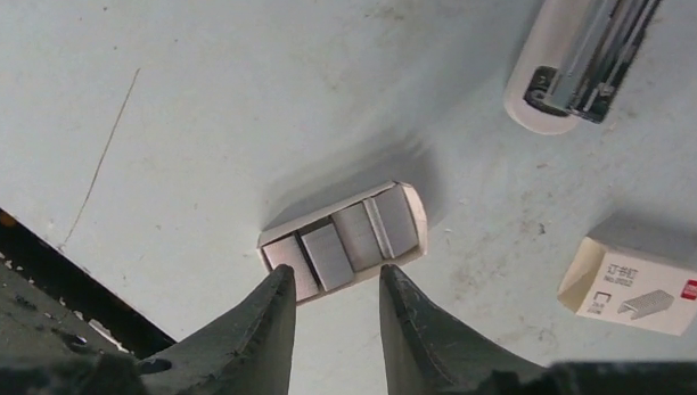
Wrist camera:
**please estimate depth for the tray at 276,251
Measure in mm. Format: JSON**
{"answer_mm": 177}

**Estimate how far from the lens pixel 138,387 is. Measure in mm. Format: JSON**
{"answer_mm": 39}

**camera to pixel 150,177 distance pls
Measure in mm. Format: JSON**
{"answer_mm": 175}

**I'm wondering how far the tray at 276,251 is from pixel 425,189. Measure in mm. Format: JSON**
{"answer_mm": 62}

